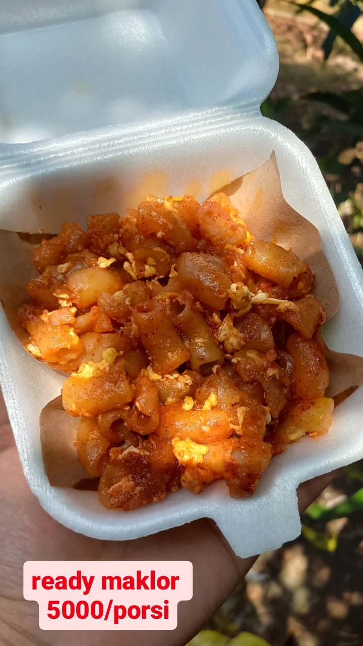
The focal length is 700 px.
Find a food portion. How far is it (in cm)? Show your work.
Location: (179, 348)
Endpoints: (75, 224), (269, 459)
Span in the image = √((269 − 75)² + (459 − 224)²) = 305 px
Actual span ≈ 10.5 cm
Depth = focal length × actual span / span in the image = 700 × 10.5 / 305 = 24.1 cm
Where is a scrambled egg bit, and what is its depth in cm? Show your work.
Location: (97, 367)
Endpoints: (71, 376), (119, 353)
Span in the image = √((119 − 71)² + (376 − 353)²) = 53 px
Actual span ≈ 1.8 cm
Depth = focal length × actual span / span in the image = 700 × 1.8 / 53 = 23.8 cm
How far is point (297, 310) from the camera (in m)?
0.246
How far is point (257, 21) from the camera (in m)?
0.281
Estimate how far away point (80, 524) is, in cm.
22.1
